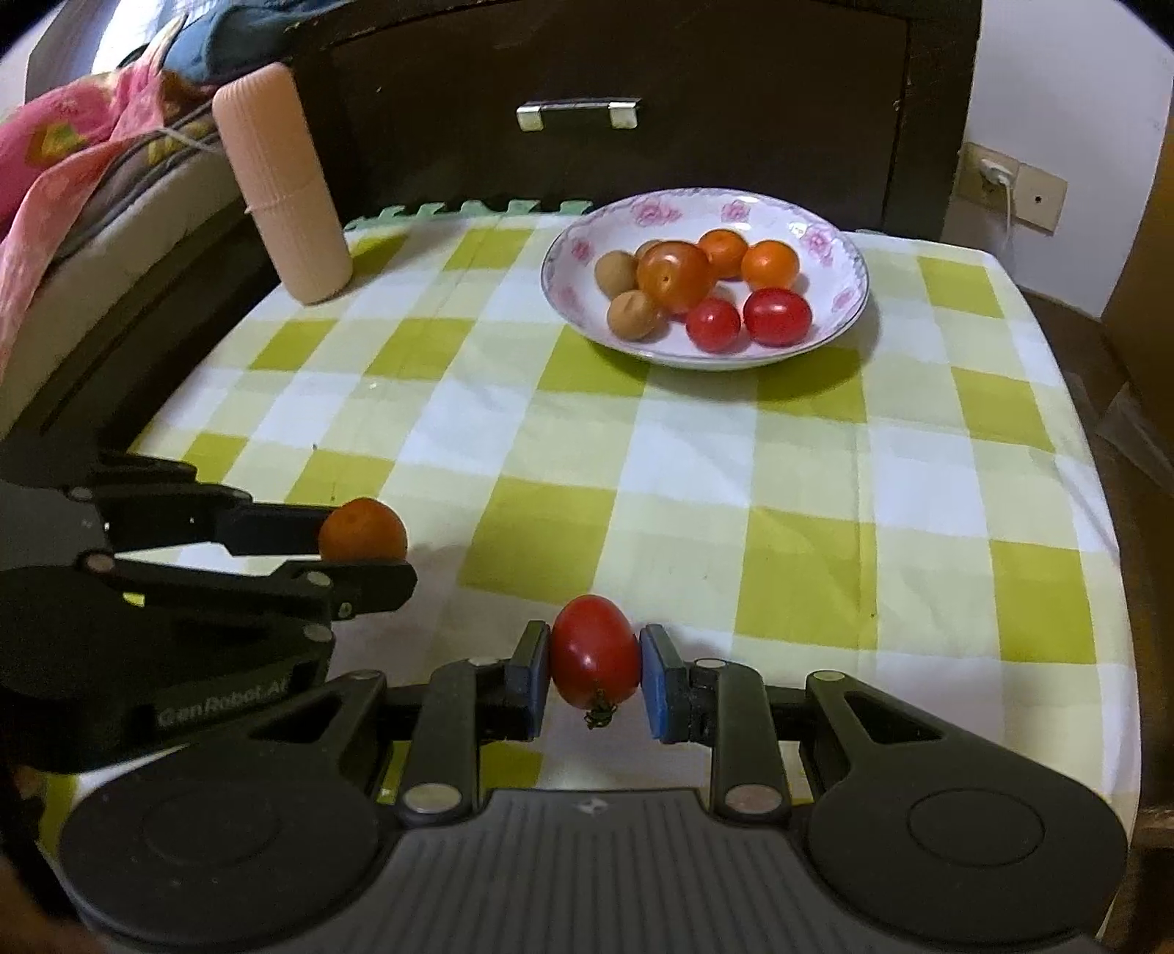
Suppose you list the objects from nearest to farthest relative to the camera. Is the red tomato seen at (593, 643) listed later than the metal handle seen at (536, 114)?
no
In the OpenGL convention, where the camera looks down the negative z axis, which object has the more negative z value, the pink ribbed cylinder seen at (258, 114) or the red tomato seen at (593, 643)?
the pink ribbed cylinder
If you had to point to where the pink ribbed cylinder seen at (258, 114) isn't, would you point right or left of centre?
right
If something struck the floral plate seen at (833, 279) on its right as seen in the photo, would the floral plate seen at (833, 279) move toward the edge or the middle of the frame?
the middle
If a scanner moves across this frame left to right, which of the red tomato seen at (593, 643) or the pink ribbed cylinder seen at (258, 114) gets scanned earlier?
the pink ribbed cylinder
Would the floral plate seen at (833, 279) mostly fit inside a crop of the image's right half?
yes
